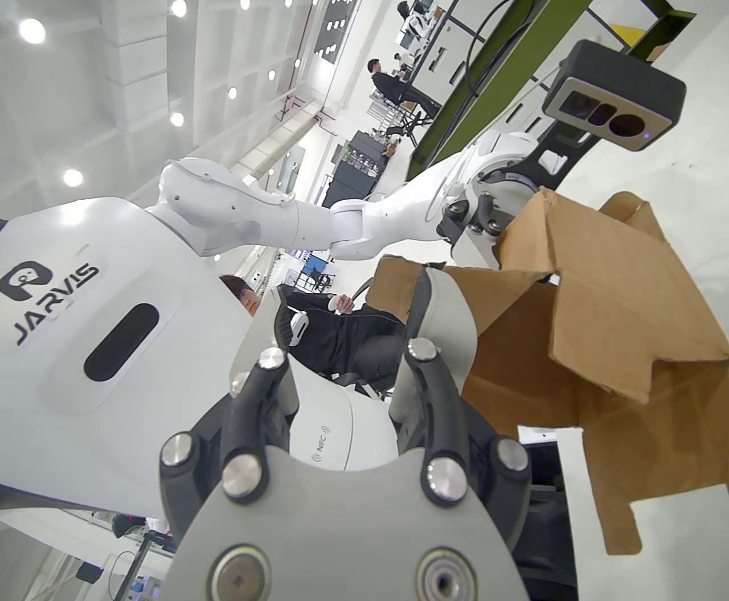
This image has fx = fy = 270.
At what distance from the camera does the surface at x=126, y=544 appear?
2.75 m.
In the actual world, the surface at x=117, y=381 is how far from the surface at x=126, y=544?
4.45 m.
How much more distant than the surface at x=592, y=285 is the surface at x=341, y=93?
5.39 m.
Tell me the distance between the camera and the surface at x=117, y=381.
0.21 m.
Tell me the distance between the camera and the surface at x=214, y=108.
4.18 m.
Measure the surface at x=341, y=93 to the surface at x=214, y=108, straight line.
2.63 m.
